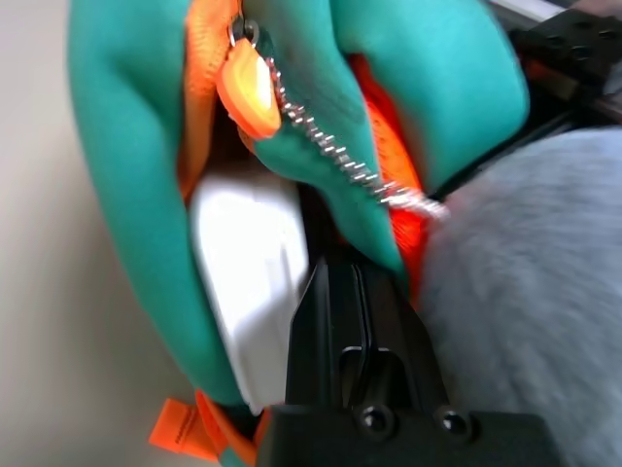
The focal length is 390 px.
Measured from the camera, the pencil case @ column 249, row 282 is 111 mm away.
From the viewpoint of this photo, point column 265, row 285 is 112 mm away.
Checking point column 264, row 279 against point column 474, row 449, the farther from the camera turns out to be point column 264, row 279.
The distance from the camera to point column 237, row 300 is 110 mm.
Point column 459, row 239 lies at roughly 106 mm from the camera.
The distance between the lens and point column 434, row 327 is 100 mm.
